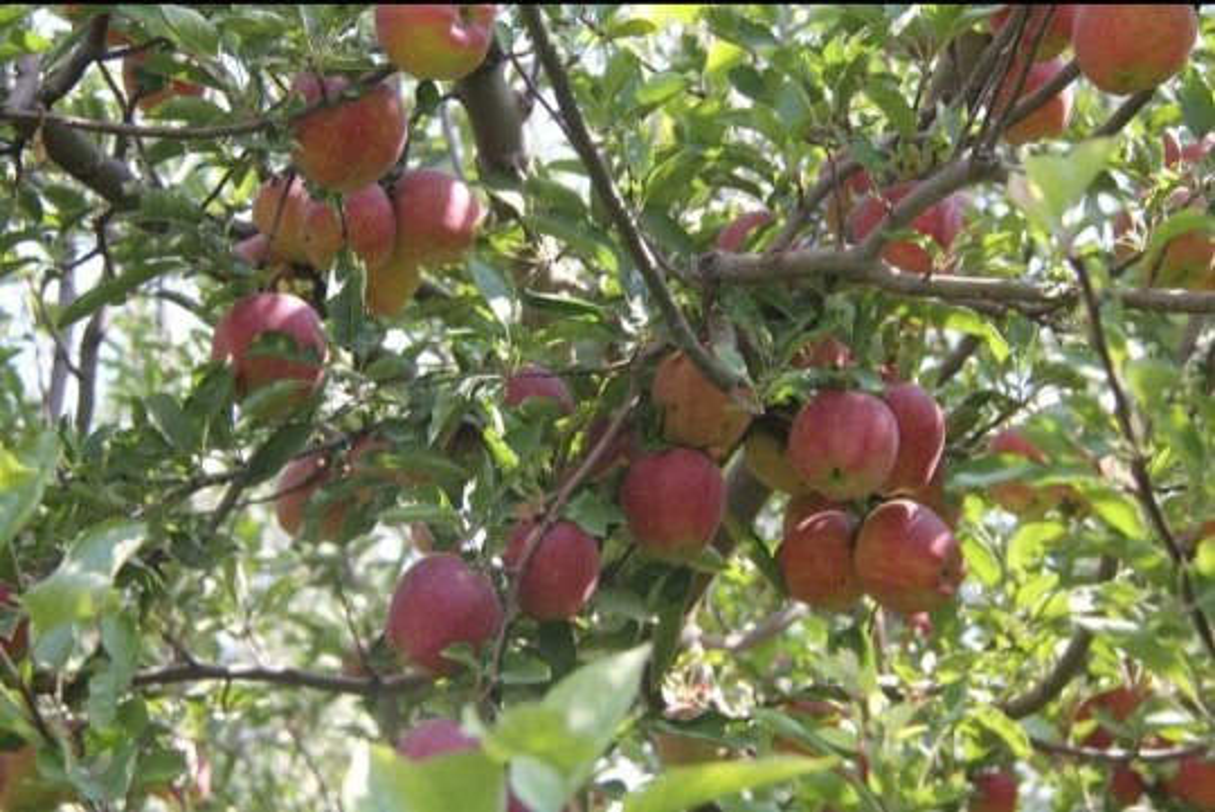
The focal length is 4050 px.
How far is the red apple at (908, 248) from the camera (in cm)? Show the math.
Endpoints: (847, 228), (963, 228)
Physical span ~ 7.7 cm
Span in the image = 963 - 847 = 116 px
Distance from the camera = focal length * physical span / span in the image = 4050 * 7.7 / 116 = 268.8 cm
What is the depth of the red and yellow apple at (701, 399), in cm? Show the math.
Endpoints: (656, 369), (738, 441)
Physical span ~ 7.1 cm
Span in the image = sqrt((738 - 656)**2 + (441 - 369)**2) = 109 px
Distance from the camera = focal length * physical span / span in the image = 4050 * 7.1 / 109 = 263.8 cm
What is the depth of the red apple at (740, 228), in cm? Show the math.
Endpoints: (719, 251), (766, 209)
Physical span ~ 4.3 cm
Span in the image = sqrt((766 - 719)**2 + (251 - 209)**2) = 63 px
Distance from the camera = focal length * physical span / span in the image = 4050 * 4.3 / 63 = 276.4 cm
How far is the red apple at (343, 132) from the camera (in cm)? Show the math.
Endpoints: (342, 76), (342, 191)
Physical span ~ 7.4 cm
Span in the image = 191 - 76 = 115 px
Distance from the camera = focal length * physical span / span in the image = 4050 * 7.4 / 115 = 260.6 cm
